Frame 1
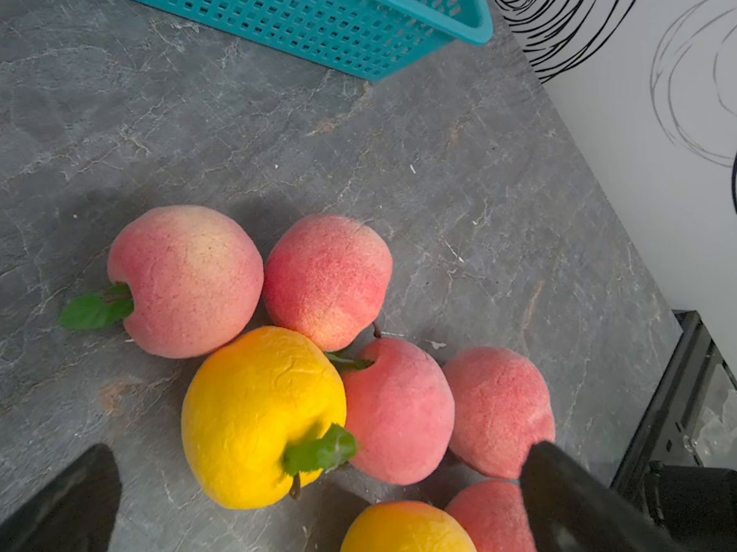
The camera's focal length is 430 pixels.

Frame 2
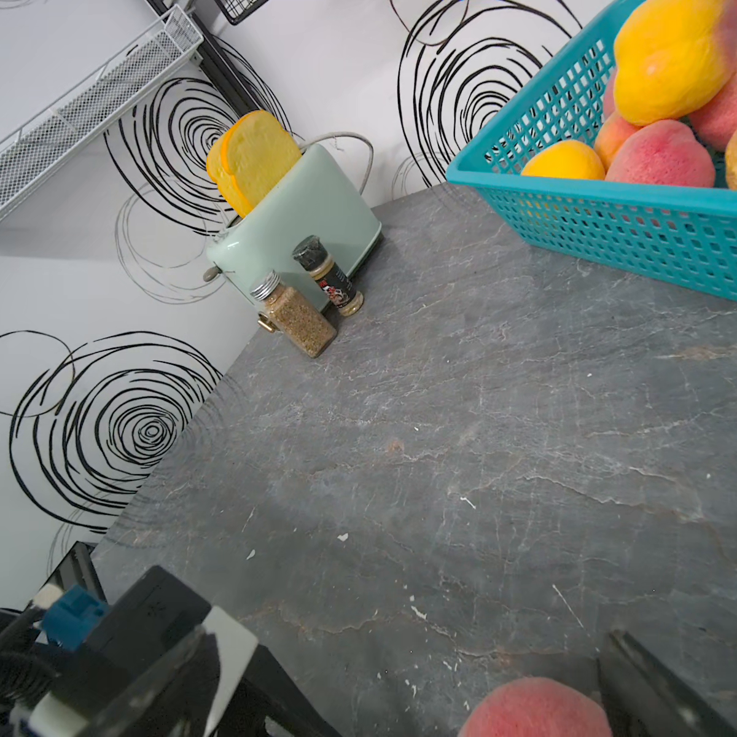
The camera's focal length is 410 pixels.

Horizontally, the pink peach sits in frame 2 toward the right.
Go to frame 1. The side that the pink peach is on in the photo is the left.
